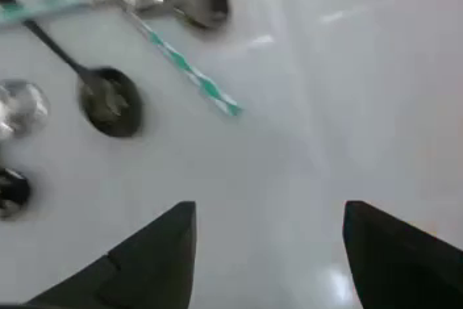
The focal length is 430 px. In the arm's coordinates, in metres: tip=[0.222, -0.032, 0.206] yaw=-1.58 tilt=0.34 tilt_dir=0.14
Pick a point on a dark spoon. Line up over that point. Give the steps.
Dark spoon: pixel (111, 103)
Spot straight below the gripper: (257, 161)
Gap right in the image ≈ -0.103 m
Gap up in the image ≈ 0.043 m
Image right, in the arm's axes = (cos(yaw), sin(yaw)) = (cos(-1.58), sin(-1.58)) = (-0.009, -1.000)
Image up, in the arm's axes = (-sin(yaw), cos(yaw)) = (1.000, -0.009)
Move = gap right × image right + gap up × image up = -0.103 × (-0.009, -1.000) + 0.043 × (1.000, -0.009) = (0.044, 0.103) m
New position = tip + move = (0.222, -0.032) + (0.044, 0.103) = (0.266, 0.071) m
Length of the move = √(0.044² + 0.103²) = 0.112 m
Lined up before the move (within 0.02 m)? 0.112 ≥ 0.02, so no
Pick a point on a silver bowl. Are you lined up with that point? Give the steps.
Silver bowl: pixel (5, 109)
Spot straight below the gripper: (257, 161)
Gap right in the image ≈ -0.188 m
Gap up in the image ≈ 0.039 m
Image right, in the arm's axes = (cos(yaw), sin(yaw)) = (cos(-1.58), sin(-1.58)) = (-0.009, -1.000)
Image up, in the arm's axes = (-sin(yaw), cos(yaw)) = (1.000, -0.009)
Move = gap right × image right + gap up × image up = -0.188 × (-0.009, -1.000) + 0.039 × (1.000, -0.009) = (0.041, 0.188) m
New position = tip + move = (0.222, -0.032) + (0.041, 0.188) = (0.263, 0.156) m
Length of the move = √(0.041² + 0.188²) = 0.192 m
Lined up (within 0.02 m)? 0.192 ≥ 0.02, so no
